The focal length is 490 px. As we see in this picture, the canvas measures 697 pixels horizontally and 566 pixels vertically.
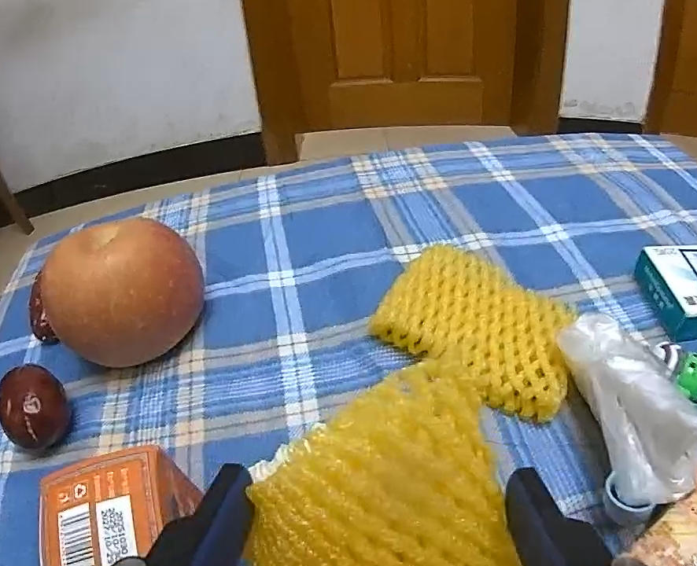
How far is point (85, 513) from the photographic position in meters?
0.105

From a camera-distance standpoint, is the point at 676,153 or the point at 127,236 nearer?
the point at 127,236

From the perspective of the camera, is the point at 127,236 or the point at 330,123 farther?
the point at 330,123

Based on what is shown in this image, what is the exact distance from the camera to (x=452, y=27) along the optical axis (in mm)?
1486

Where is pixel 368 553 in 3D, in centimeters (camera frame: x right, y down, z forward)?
(0.4, 5.9, 9.3)

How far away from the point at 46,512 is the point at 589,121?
1767 millimetres

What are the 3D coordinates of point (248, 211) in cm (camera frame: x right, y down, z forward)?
(-6.3, -4.6, 30.2)

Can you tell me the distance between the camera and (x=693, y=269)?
19.5cm

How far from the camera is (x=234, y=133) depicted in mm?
1519

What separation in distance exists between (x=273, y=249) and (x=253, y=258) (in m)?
0.012

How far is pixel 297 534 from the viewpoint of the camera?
10.0 cm

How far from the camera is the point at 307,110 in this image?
1692 millimetres

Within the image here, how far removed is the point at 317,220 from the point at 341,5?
147.4 centimetres

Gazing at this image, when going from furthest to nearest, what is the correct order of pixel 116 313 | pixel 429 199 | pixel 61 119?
pixel 61 119
pixel 429 199
pixel 116 313

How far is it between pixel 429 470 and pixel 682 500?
0.097m

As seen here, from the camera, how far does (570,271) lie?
0.229 meters

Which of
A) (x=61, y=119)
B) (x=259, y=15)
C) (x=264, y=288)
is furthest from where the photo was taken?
(x=61, y=119)

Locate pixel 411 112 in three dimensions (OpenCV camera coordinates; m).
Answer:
(0.221, -0.634, 1.694)

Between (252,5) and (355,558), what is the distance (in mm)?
1477

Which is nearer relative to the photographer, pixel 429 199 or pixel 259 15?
pixel 429 199

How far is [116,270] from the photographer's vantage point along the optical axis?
18.2cm

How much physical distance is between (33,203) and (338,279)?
6.070 ft

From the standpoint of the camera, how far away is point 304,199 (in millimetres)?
303
